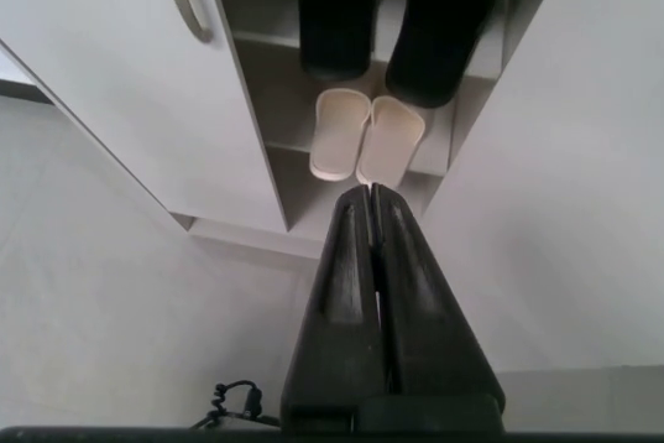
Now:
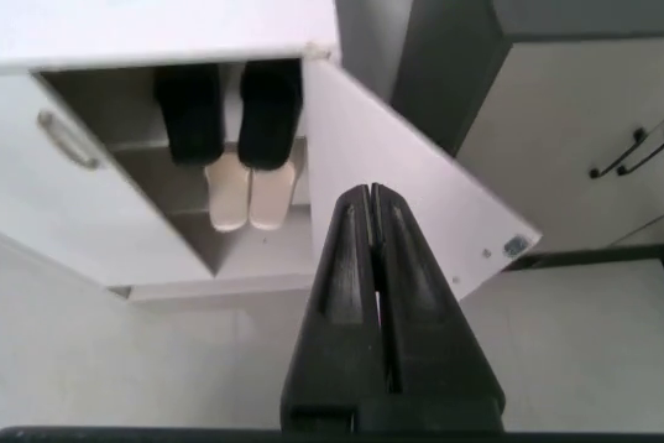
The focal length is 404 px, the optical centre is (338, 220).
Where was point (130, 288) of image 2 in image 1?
[193, 220]
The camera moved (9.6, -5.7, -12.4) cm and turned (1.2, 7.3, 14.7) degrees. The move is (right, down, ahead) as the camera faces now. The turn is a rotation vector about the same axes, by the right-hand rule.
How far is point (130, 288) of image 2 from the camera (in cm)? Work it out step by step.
Same point in image 1: (193, 220)
Lens distortion: small
Corrected for the turn = (193, 220) rotated by (-1.2, -7.3, -14.7) degrees = (138, 274)
Disparity in y = 274 − 288 = -14 px
Pixels from centre = 274 − 220 = 54 px
Depth = (focal length × move down − pixels from centre × move ahead) ÷ disparity = (404 × (-5.7) − 54 × (-12.4)) ÷ (-14) = (-2302.8 − (-669.6)) ÷ (-14) = -1633.2 ÷ (-14) = 116.7 cm
